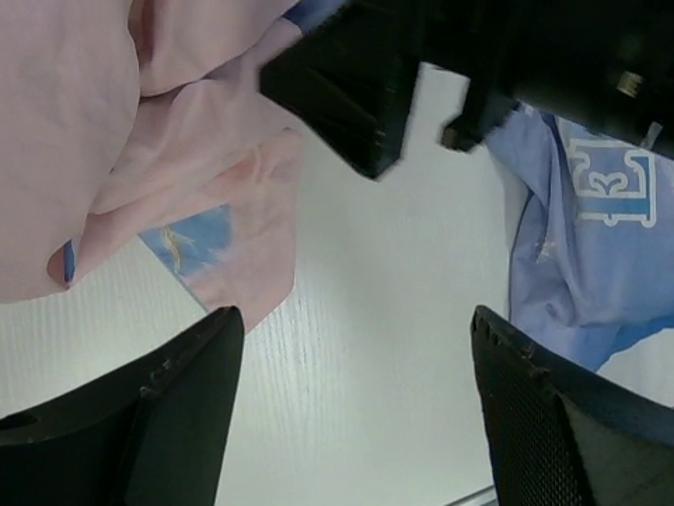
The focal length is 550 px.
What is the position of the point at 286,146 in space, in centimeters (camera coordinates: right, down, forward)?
(-3.2, -6.7, 34.7)

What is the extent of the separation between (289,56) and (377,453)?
0.314 metres

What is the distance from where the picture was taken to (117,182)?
28.3cm

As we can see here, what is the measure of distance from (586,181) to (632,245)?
7.1 centimetres

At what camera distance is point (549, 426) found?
0.087 m

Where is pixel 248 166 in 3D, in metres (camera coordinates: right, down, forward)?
(-0.053, -0.052, 0.330)

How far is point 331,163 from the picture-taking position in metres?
0.392

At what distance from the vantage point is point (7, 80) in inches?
7.93

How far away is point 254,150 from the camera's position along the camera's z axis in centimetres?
32.6

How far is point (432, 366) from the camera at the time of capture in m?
0.442

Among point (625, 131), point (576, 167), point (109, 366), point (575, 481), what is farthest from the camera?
point (576, 167)

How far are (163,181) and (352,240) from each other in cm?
15.2

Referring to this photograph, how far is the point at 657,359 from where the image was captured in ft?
1.911

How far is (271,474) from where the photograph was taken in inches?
15.06

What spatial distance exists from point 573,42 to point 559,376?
13.0cm

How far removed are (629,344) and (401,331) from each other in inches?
10.86

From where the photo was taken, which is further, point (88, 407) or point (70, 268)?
point (70, 268)

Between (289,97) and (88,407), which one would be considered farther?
(289,97)

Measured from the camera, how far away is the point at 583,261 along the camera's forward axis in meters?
0.438

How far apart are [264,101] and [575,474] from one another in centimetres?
27.5

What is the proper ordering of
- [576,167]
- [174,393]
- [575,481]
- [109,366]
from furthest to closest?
1. [576,167]
2. [109,366]
3. [174,393]
4. [575,481]

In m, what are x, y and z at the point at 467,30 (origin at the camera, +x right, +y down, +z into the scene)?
(0.045, -0.077, 0.188)
